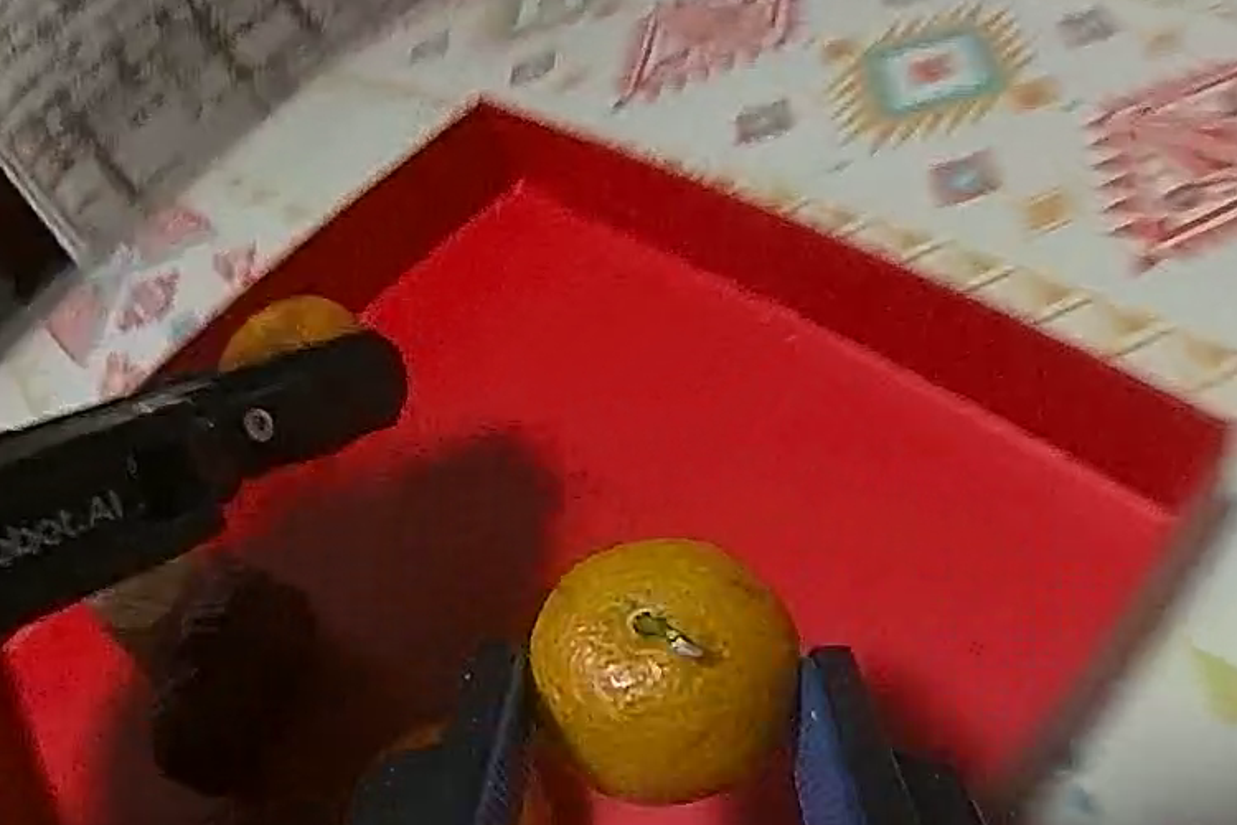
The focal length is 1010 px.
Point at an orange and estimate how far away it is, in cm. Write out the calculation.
Location: (662, 650)
Opposite edges: (632, 543), (704, 795)
Apparent size = √((704 − 632)² + (795 − 543)²) = 262 px
Physical size ≈ 3.1 cm
Depth = focal length × physical size / apparent size = 1010 × 3.1 / 262 = 12.0 cm
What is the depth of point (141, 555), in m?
0.108
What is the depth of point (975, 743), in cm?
16.5
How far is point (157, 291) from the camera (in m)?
0.357
